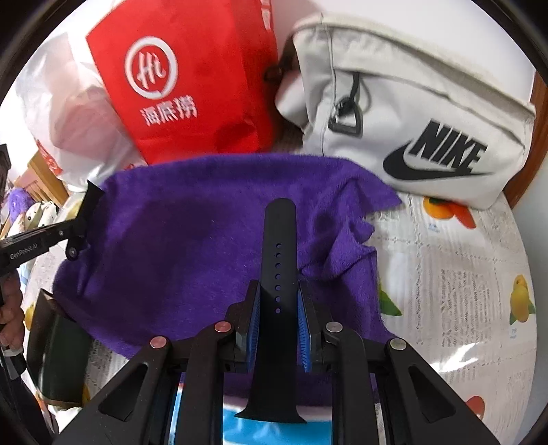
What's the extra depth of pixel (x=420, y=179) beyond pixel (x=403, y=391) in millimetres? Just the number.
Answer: 138
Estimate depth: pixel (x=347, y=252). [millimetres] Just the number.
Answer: 138
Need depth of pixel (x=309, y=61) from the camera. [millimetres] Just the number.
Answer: 152
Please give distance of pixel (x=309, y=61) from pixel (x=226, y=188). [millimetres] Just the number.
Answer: 163
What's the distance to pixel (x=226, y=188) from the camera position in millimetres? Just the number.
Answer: 228
